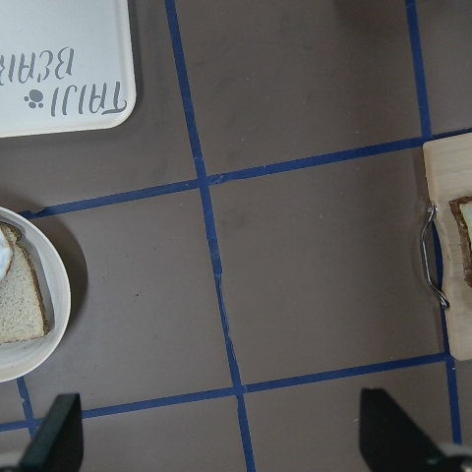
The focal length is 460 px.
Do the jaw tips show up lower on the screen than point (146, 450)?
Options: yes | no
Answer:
no
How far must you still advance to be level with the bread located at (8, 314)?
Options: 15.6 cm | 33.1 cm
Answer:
33.1 cm
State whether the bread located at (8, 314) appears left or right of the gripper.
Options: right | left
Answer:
left
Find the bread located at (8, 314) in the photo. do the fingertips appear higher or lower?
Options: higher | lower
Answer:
lower
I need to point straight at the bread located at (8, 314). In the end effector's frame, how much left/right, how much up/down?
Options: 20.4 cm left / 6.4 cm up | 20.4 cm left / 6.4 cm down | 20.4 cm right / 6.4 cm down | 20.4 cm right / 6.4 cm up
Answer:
20.4 cm left / 6.4 cm down
